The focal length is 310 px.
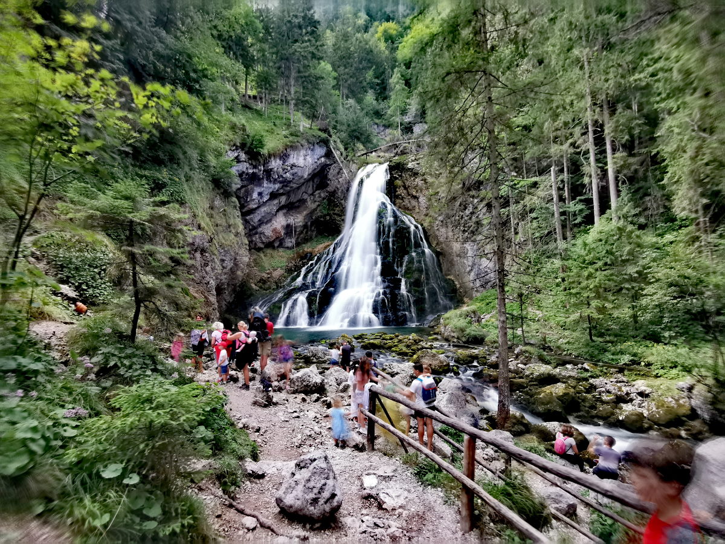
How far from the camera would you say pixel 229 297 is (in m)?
22.1

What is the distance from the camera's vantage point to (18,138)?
103 inches

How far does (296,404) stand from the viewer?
7.53 metres

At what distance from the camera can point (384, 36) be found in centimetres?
6075

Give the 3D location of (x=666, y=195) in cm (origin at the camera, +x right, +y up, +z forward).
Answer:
(1527, 384, 1545)

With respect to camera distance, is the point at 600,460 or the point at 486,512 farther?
the point at 600,460

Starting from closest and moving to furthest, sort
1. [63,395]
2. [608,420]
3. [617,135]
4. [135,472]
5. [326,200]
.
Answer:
[135,472], [63,395], [608,420], [617,135], [326,200]

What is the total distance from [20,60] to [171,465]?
12.2ft

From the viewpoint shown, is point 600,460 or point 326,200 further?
point 326,200

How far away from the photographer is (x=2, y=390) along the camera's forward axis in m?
2.60

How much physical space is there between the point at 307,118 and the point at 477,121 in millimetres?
31876

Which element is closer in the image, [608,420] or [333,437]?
[333,437]

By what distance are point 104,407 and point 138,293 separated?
206cm

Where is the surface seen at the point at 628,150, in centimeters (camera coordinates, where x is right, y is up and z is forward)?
(1540, 706, 1784)

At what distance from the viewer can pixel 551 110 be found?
7695 millimetres

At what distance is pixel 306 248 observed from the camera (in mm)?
30297

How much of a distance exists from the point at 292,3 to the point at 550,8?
37988 mm

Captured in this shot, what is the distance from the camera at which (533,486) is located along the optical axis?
4.88 m

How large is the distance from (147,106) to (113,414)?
3087 millimetres

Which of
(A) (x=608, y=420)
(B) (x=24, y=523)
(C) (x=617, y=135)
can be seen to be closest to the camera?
(B) (x=24, y=523)

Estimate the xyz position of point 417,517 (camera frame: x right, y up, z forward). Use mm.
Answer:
(617, -2743, 3438)

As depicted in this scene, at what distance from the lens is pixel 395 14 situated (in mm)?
69938

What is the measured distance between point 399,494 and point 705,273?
429 inches
